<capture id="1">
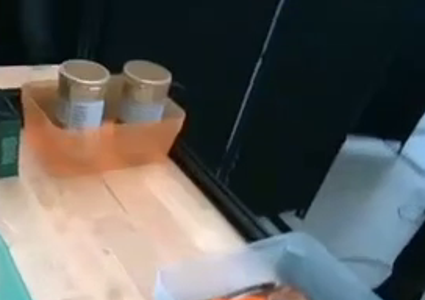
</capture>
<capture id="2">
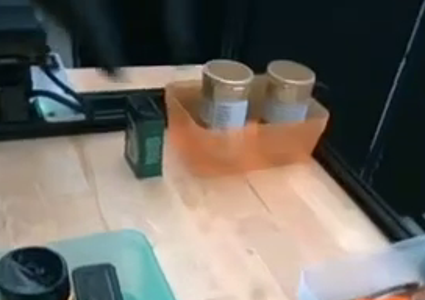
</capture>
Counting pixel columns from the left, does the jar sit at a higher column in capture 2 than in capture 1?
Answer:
Yes.
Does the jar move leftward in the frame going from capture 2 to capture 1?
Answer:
Yes.
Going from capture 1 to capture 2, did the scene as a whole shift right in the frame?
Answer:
Yes.
